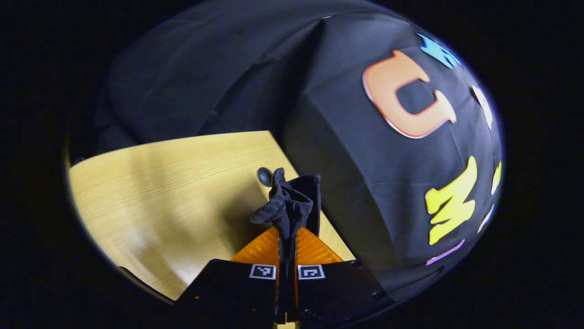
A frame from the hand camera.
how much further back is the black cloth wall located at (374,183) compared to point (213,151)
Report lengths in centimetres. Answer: 9.5
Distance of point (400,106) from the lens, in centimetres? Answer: 28.4
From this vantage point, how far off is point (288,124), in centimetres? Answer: 43.7
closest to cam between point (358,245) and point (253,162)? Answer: point (253,162)
